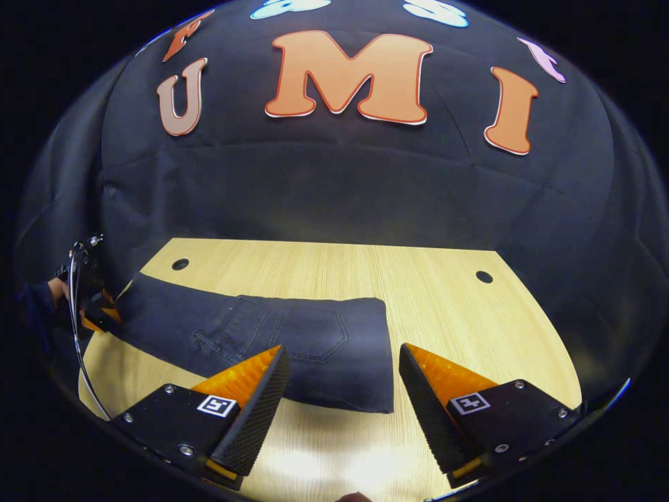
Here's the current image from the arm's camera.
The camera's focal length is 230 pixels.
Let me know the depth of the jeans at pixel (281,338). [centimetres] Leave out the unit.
33.8
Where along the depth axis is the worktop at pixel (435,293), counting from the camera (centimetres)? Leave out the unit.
49.0
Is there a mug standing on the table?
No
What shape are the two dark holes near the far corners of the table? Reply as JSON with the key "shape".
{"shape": "round"}
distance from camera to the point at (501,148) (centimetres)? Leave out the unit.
41.2
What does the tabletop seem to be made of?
Light-coloured wood
